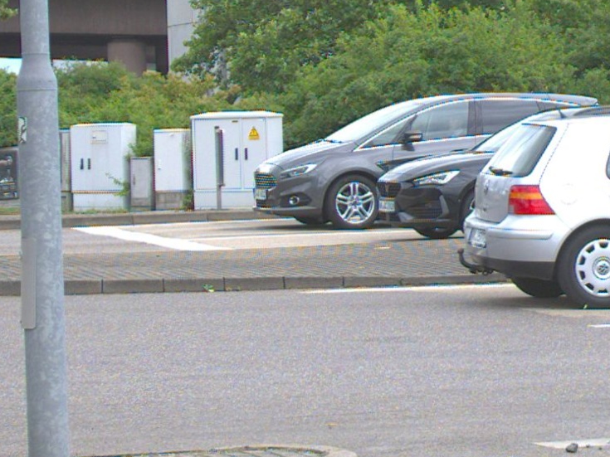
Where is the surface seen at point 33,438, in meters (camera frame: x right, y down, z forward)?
(-1.30, 1.00, 13.75)

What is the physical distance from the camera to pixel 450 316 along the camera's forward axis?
20.6 metres

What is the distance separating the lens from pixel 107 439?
538 inches

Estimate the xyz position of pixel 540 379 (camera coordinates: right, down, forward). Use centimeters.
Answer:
(133, 84, 1600)

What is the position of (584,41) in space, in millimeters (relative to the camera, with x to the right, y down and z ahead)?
(5368, -3578, 54381)

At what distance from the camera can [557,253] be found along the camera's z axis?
67.7 feet

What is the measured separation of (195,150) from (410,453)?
38.7 metres

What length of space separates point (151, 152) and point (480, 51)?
20.6ft

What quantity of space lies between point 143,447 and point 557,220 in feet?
25.9

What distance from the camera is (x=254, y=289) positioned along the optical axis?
926 inches

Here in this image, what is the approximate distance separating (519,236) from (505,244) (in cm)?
12

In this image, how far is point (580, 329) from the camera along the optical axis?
1942 centimetres

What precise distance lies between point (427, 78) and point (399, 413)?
119 ft

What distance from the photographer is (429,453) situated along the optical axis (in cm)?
1294

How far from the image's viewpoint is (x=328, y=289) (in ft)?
77.6

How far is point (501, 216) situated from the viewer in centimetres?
2066

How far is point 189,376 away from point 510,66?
35.5m

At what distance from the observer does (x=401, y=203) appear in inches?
1234
